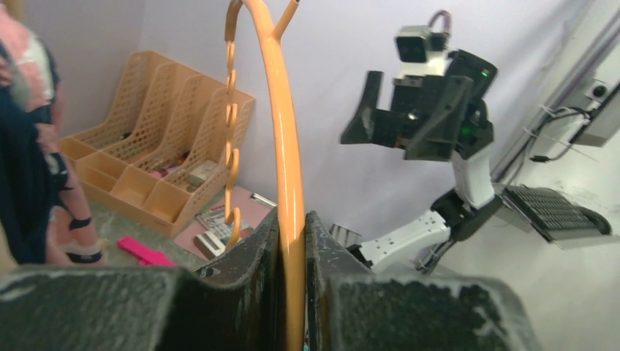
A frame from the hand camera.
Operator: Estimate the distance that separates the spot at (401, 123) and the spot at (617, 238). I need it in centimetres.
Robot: 82.5
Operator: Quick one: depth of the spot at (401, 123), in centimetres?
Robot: 42.4
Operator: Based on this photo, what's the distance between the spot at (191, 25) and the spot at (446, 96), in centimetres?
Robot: 71.7
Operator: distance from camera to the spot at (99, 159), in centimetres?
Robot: 71.4
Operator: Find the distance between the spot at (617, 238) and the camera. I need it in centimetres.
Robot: 82.0
